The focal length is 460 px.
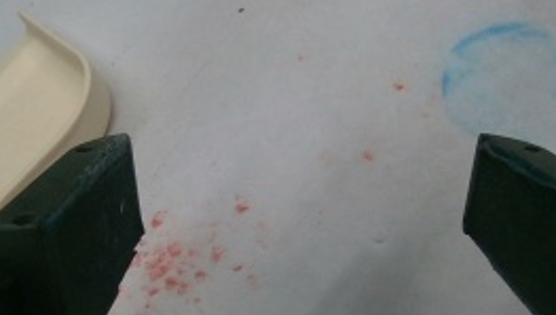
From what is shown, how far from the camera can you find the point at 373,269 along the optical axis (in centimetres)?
13.2

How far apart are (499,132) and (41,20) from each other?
237 mm

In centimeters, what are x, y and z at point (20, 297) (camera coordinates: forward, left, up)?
(7.1, 4.1, -2.2)

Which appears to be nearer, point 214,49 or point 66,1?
point 214,49

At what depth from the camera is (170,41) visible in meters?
0.21

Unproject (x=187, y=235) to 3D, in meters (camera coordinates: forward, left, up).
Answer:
(0.157, 0.031, -0.027)

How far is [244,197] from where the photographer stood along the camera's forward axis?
0.16 metres

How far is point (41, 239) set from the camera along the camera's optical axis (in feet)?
0.23

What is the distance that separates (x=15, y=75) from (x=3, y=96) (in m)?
0.01

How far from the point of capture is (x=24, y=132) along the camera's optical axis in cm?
20.9

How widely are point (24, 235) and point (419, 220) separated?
0.345ft

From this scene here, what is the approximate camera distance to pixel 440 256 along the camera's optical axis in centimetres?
12.9

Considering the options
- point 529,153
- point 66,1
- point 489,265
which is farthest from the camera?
point 66,1

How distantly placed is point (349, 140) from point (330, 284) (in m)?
0.05

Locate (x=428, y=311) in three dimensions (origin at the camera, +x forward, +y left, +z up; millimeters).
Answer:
(122, -41, -42)

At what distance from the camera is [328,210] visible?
14.6 cm

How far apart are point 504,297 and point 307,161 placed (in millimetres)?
73

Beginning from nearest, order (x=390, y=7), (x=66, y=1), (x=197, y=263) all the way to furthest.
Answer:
1. (x=197, y=263)
2. (x=390, y=7)
3. (x=66, y=1)

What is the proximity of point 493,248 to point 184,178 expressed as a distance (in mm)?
110

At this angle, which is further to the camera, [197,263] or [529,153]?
[197,263]

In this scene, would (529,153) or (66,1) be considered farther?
(66,1)

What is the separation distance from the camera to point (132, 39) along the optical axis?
22.2cm

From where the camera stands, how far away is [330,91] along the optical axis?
0.17 m
